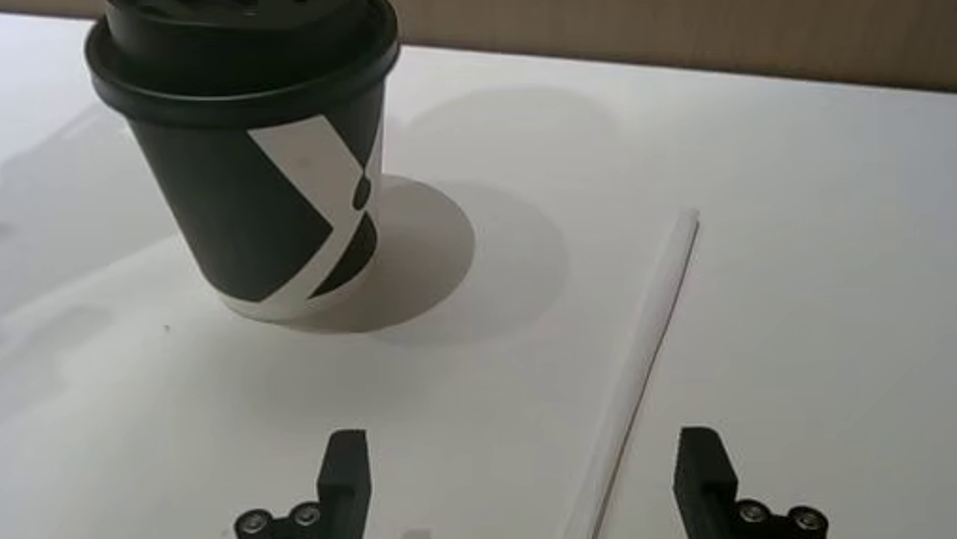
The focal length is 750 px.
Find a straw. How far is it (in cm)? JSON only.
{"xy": [628, 390], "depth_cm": 23.1}
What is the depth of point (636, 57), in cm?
38.2
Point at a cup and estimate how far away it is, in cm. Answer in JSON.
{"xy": [207, 193], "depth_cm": 20.2}
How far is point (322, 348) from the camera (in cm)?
23.9
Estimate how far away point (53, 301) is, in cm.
25.3
